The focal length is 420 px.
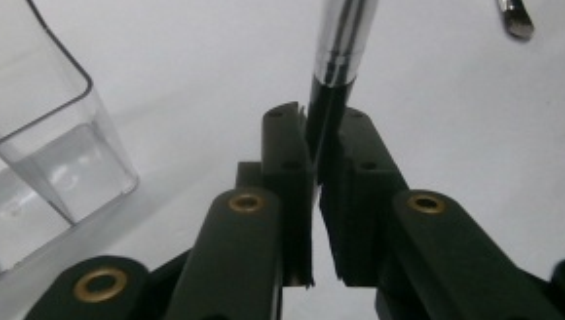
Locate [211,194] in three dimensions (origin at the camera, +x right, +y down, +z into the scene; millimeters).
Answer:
(-41, 20, 245)

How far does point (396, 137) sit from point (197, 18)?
0.17 m

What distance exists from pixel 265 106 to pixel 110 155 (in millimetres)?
106

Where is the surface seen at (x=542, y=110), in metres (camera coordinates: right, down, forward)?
(0.181, -0.034, 0.292)

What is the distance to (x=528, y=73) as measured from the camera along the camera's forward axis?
1.009ft

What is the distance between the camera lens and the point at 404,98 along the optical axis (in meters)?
0.29

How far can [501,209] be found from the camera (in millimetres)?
252

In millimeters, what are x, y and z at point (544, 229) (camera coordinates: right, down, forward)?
(157, 41, 248)

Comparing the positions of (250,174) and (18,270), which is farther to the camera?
(18,270)

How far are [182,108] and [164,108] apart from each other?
11 mm

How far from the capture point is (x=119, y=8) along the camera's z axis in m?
0.31

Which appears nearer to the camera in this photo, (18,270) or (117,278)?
(117,278)

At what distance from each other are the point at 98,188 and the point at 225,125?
3.32 inches

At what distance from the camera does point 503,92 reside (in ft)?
0.97

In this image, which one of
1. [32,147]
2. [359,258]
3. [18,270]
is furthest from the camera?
[18,270]

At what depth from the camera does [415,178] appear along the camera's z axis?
259 millimetres

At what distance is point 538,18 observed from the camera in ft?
1.10

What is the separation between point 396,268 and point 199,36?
0.26m

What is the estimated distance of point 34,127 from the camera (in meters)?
0.16

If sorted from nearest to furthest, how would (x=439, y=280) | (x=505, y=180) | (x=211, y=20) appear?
1. (x=439, y=280)
2. (x=505, y=180)
3. (x=211, y=20)

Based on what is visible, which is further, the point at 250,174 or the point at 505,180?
the point at 505,180

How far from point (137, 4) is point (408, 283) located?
303 millimetres

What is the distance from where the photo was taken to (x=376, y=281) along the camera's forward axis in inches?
3.62
